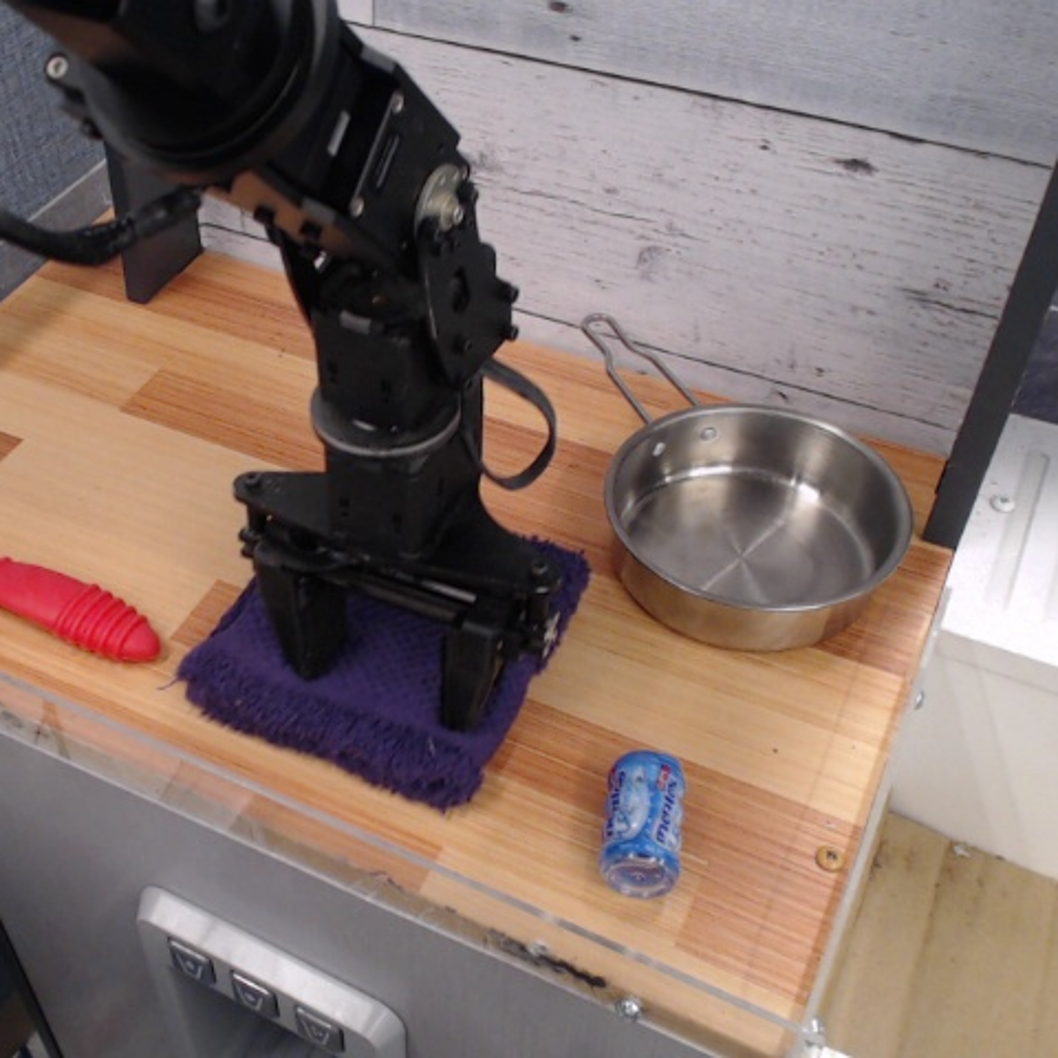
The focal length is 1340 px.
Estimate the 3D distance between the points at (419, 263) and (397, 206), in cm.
2.1
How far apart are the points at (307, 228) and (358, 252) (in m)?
0.01
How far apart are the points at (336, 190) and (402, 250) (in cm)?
2.6
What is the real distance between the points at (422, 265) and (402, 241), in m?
0.01
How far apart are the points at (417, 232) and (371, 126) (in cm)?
3.0
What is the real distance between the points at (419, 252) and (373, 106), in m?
0.04
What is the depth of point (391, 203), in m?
0.28
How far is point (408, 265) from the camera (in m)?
0.30
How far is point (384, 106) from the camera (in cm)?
26.8
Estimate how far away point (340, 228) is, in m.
0.27
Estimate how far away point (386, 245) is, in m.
0.28
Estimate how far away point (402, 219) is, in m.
0.28
